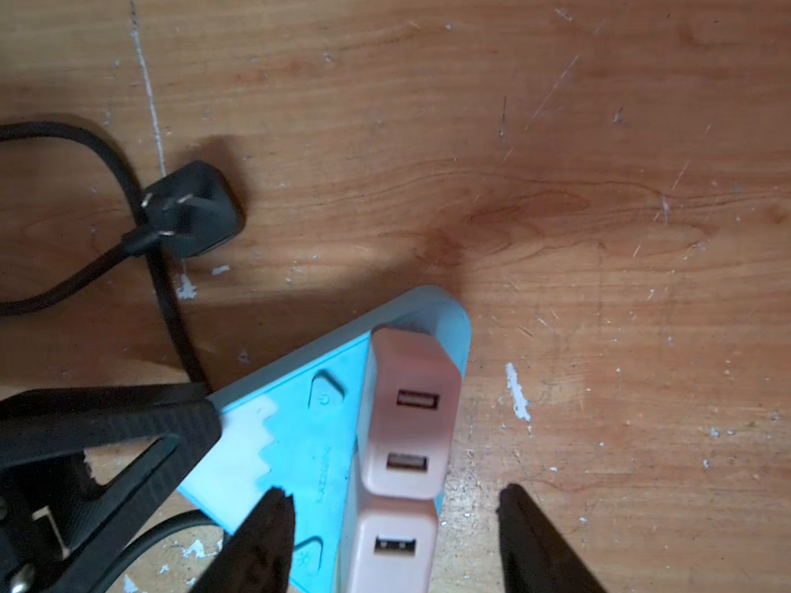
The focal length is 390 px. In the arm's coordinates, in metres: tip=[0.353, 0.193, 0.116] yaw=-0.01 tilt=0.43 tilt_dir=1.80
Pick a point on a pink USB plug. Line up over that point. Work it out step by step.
Pink USB plug: at (390, 567)
Spot straight below the gripper: (404, 456)
Error right in the image ≈ -0.004 m
Error up in the image ≈ -0.031 m
Image right, in the arm's axes = (cos(yaw), sin(yaw)) = (cos(-0.01), sin(-0.01)) = (1.000, -0.010)
Image up, in the arm's axes = (-sin(yaw), cos(yaw)) = (0.010, 1.000)
Move = error right × image right + error up × image up = -0.004 × (1.000, -0.010) + (-0.031) × (0.010, 1.000) = (-0.004, -0.031) m
New position = tip + move = (0.353, 0.193) + (-0.004, -0.031) = (0.349, 0.162) m
Length of the move = √((-0.004)² + (-0.031)²) = 0.031 m
Lined up before moving (within 0.02 m)? 0.031 ≥ 0.02, so no
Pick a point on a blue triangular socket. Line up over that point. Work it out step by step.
Blue triangular socket: at (306, 446)
Spot straight below the gripper: (404, 456)
Error right in the image ≈ -0.043 m
Error up in the image ≈ -0.013 m, after correcting for the viewing angle (in raw pixels, the point is above the landing spot)
Image right, in the arm's axes = (cos(yaw), sin(yaw)) = (cos(-0.01), sin(-0.01)) = (1.000, -0.010)
Image up, in the arm's axes = (-sin(yaw), cos(yaw)) = (0.010, 1.000)
Move = error right × image right + error up × image up = -0.043 × (1.000, -0.010) + (-0.013) × (0.010, 1.000) = (-0.043, -0.013) m
New position = tip + move = (0.353, 0.193) + (-0.043, -0.013) = (0.310, 0.180) m
Length of the move = √((-0.043)² + (-0.013)²) = 0.045 m
Lined up before moving (within 0.02 m)? 0.045 ≥ 0.02, so no
